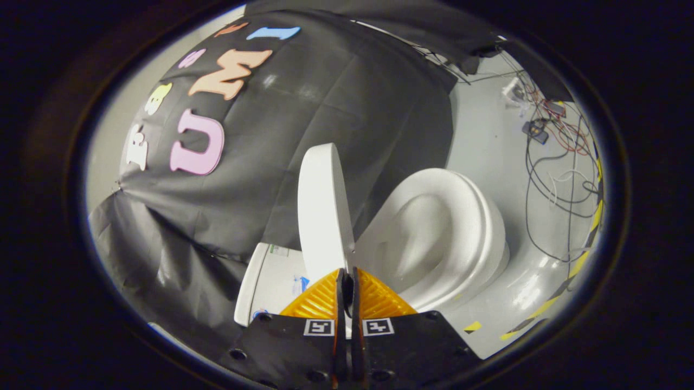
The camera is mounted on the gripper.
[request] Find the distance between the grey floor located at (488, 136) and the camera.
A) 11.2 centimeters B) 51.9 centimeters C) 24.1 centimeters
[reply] B
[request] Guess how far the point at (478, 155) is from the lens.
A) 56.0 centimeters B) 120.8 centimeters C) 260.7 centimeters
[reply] A
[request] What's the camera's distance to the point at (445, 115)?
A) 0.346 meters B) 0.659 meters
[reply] B
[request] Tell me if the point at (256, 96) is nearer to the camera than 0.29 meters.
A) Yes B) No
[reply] B
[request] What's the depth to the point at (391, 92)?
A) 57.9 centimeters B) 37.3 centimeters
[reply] A
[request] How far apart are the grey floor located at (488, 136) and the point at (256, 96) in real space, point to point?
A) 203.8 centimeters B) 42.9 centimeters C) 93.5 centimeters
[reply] C
